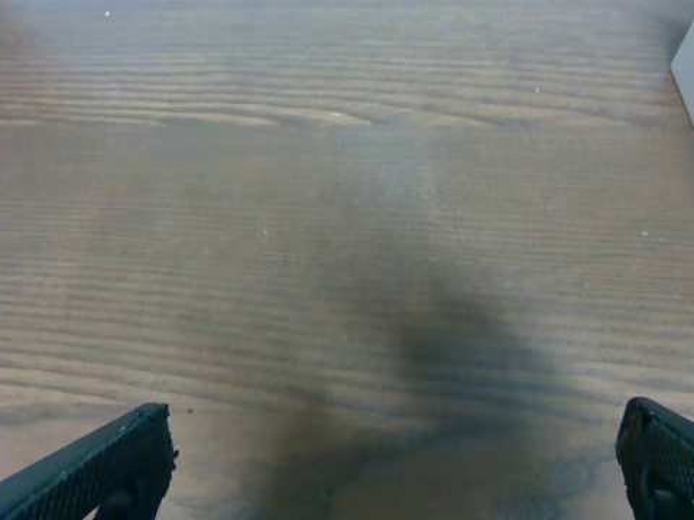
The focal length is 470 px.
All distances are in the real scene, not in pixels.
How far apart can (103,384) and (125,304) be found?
1.63 inches

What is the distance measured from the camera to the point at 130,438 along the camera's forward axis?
0.084 meters

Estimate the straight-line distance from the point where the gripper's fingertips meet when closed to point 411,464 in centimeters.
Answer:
10.3

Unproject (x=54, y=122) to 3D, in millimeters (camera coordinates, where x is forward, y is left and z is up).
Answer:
(331, 196, 93)

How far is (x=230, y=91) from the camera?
33.1 centimetres

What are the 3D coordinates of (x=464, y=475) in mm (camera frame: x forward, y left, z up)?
(179, -46, -84)

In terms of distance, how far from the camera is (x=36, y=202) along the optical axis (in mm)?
289

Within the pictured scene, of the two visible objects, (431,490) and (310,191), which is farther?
(310,191)

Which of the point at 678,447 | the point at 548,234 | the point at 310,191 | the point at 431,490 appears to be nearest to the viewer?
the point at 678,447

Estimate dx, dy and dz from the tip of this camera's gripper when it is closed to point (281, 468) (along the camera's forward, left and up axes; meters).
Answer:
(0.094, 0.033, -0.049)

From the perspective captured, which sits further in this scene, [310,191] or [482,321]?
[310,191]

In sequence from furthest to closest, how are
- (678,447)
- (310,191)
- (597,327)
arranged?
(310,191) → (597,327) → (678,447)

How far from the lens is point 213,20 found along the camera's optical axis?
0.386 metres

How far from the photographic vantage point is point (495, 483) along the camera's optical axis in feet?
0.578

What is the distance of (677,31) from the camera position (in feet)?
1.056

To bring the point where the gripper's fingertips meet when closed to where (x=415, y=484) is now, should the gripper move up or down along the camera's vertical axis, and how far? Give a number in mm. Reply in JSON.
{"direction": "down", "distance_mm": 53}

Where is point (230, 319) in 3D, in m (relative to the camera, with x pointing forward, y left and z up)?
(0.230, 0.055, -0.029)

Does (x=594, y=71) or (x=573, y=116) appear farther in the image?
(x=594, y=71)

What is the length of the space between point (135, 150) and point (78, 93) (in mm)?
86

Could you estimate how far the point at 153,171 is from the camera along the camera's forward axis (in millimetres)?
293

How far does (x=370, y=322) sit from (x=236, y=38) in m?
0.266

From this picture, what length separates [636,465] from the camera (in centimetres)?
8.5

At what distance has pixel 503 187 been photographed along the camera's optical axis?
10.15 inches

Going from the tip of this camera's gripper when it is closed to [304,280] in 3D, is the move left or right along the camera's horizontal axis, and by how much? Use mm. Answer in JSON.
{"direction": "left", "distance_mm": 28}

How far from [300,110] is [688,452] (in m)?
0.288

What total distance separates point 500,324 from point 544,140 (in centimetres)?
12.8

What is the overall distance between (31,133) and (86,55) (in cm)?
8.9
